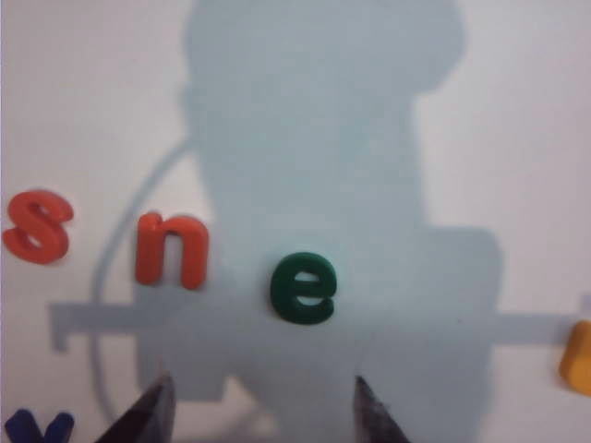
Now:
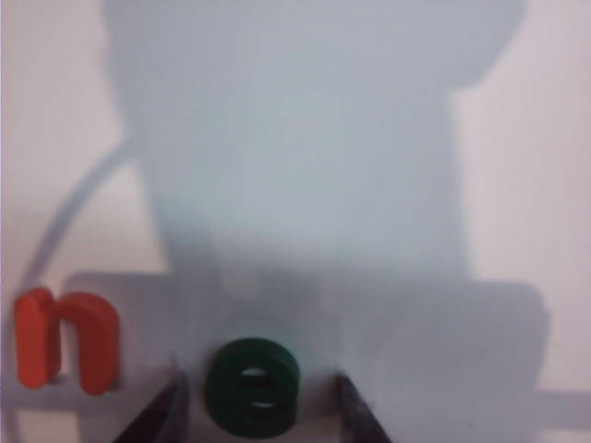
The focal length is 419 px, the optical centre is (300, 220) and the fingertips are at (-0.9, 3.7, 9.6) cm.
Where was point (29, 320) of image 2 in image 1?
[147, 233]
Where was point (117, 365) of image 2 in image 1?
[206, 270]
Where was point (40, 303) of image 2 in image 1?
[155, 221]
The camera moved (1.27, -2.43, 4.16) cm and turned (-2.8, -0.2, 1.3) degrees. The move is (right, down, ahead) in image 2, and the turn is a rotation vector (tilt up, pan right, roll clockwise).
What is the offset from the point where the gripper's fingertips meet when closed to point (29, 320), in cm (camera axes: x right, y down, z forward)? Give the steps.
Match in image 1: (147, 233)
Lens distortion: small
With the camera's turn undone = (147, 233) rotated by (2.8, 0.2, -1.3) degrees = (149, 216)
Disparity in x = 149 - 29 = 120 px
Pixels from centre = 149 - 300 = -151 px
Depth = (focal length × move right - pixels from centre × move ahead) / disparity = (419 × 1.27 - (-151) × 4.16) / 120 = (532.13 - (-628.16)) / 120 = 1160.29 / 120 = 9.7 cm
Right of the camera = (x - centre x) × depth / focal length = (29 - 300) × 9.7 / 419 = -6.3 cm
Down from the camera = (y - centre y) × depth / focal length = (320 - 220) × 9.7 / 419 = 2.3 cm
Offset = (right, down, depth) - fingertips = (-6.3, 2.3, 9.7) - (-0.9, 3.7, 9.6) = (-5.4, -1.4, 0.1) cm
If I closed now, would that point be between the fingertips? no
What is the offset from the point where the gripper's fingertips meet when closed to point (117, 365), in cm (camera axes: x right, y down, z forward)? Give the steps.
Match in image 1: (206, 270)
Lens distortion: small
With the camera's turn undone = (206, 270) rotated by (2.8, 0.2, -1.3) degrees = (209, 251)
Disparity in y = 251 - 365 = -114 px
Pixels from centre = 251 - 220 = 31 px
Depth = (focal length × move down - pixels from centre × move ahead) / disparity = (419 × (-2.43) - 31 × 4.16) / (-114) = (-1018.17 - 128.96) / (-114) = -1147.13 / (-114) = 10.1 cm
Right of the camera = (x - centre x) × depth / focal length = (117 - 300) × 10.1 / 419 = -4.4 cm
Down from the camera = (y - centre y) × depth / focal length = (365 - 220) × 10.1 / 419 = 3.5 cm
Offset = (right, down, depth) - fingertips = (-4.4, 3.5, 10.1) - (-0.9, 3.7, 9.6) = (-3.5, -0.2, 0.5) cm
If I closed now, would that point be between the fingertips? maybe
